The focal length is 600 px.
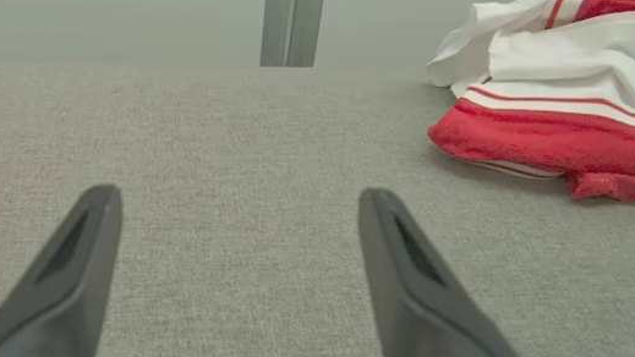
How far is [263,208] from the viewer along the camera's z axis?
0.315m

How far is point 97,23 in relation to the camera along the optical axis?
739mm

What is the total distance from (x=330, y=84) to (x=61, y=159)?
0.225 meters

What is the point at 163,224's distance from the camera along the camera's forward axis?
0.957 feet

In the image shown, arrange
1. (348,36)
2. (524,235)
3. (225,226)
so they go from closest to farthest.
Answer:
(225,226) → (524,235) → (348,36)

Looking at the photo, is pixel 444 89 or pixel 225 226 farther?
pixel 444 89

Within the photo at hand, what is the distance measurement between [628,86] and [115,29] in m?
0.599

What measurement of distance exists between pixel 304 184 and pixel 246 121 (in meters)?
0.081

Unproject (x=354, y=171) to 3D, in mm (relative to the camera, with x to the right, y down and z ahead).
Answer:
(21, -4, 357)

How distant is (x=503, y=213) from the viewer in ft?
1.127

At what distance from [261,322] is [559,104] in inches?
8.66

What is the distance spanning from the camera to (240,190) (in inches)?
12.83

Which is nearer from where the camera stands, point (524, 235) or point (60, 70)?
point (524, 235)

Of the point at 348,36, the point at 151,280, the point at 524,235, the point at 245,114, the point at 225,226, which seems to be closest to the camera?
the point at 151,280

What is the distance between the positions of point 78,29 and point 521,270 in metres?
0.639

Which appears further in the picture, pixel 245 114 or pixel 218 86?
pixel 218 86

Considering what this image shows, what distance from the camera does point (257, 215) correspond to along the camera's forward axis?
30.9 centimetres

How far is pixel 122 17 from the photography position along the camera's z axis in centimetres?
74.4

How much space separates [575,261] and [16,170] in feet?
0.977

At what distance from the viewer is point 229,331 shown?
0.807ft

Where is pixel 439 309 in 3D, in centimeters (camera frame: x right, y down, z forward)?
(1.6, 1.7, 8.1)

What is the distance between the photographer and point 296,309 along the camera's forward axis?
26.2 cm

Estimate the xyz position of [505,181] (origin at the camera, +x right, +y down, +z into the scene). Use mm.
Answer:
(108, 1, 370)
